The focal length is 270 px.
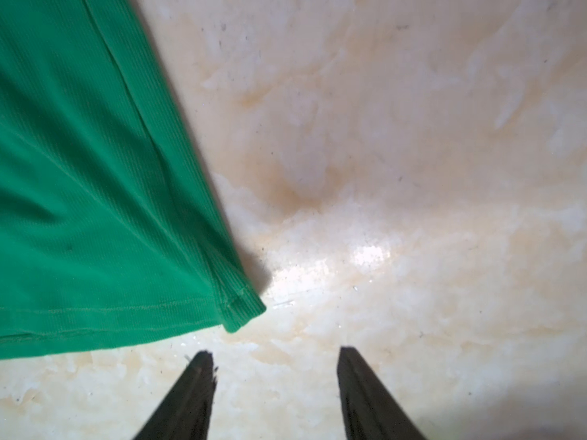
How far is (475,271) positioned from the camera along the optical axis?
0.156m

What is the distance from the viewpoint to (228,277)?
0.483 ft

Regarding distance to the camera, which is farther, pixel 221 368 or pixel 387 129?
pixel 221 368

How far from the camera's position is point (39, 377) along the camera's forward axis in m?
0.184

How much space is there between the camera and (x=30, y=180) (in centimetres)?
13.9

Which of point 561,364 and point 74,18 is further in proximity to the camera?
point 561,364

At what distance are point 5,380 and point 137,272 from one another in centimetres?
14.8

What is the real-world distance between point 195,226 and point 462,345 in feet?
0.561

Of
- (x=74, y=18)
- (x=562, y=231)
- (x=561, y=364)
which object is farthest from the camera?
(x=561, y=364)

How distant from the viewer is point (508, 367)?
0.561ft

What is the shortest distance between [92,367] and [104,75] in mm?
181

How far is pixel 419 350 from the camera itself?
17.0cm

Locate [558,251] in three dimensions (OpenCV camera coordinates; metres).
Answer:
(0.140, 0.016, 0.152)

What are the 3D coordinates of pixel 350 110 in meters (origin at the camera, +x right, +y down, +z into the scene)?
(0.028, -0.051, 0.135)

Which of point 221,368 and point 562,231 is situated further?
point 221,368

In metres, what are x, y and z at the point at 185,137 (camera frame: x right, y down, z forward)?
(-0.057, -0.040, 0.136)

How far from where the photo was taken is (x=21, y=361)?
180 millimetres

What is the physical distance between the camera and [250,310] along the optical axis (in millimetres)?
150

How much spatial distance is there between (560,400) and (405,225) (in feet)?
0.484

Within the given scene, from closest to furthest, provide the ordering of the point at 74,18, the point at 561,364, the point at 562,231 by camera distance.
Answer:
the point at 74,18, the point at 562,231, the point at 561,364

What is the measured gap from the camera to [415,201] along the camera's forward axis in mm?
146

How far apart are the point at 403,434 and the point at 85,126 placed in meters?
0.177

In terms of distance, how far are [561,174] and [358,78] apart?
4.33 inches
